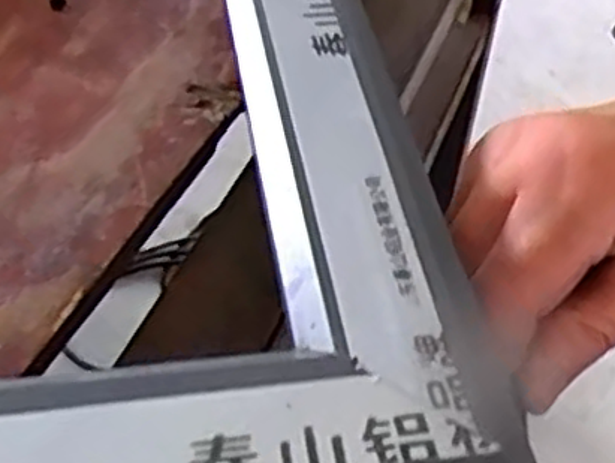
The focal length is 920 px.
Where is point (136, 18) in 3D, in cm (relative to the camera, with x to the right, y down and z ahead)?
(-8.4, -10.4, 46.0)

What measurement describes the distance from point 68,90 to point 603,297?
0.253m

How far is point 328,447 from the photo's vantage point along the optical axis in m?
0.194

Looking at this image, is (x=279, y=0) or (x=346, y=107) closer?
(x=346, y=107)

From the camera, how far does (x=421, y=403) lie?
0.665ft

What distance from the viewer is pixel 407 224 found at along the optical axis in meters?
0.244

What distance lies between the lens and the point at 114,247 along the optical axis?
13.50 inches

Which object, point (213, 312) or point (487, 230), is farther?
point (213, 312)

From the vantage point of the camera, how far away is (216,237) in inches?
14.82

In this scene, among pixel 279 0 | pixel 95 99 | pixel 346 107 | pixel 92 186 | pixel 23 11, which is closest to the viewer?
pixel 346 107

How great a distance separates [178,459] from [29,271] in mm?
166

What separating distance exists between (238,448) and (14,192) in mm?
207

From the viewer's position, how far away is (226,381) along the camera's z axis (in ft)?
0.675

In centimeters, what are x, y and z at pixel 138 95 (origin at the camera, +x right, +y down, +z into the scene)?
(-7.4, -5.9, 40.9)

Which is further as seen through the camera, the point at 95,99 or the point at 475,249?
the point at 95,99

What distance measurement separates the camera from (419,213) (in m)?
0.254

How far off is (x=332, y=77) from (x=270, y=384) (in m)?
0.124

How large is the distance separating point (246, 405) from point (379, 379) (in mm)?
31

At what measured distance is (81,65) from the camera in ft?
1.405

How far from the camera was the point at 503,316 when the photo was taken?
0.821 ft

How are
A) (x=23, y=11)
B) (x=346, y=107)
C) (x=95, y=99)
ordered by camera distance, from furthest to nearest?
(x=23, y=11) → (x=95, y=99) → (x=346, y=107)

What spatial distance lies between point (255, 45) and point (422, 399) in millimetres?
149

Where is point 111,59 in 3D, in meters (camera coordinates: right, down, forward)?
(-0.091, -0.079, 0.433)
